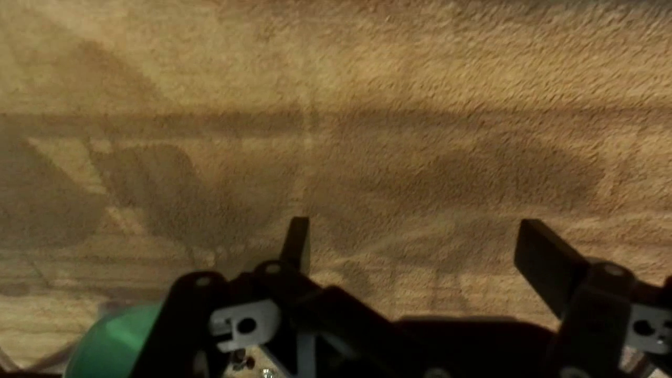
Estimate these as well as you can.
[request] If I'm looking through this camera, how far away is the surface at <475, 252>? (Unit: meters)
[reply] ~0.339 meters
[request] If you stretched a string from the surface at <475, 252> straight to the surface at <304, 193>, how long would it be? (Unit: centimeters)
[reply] ~15.9 centimeters
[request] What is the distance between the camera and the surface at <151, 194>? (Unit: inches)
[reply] ~12.6 inches
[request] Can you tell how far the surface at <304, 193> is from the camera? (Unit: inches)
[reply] ~12.2 inches
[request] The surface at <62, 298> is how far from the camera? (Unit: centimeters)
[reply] ~42.7 centimeters
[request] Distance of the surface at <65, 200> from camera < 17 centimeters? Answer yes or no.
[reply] no
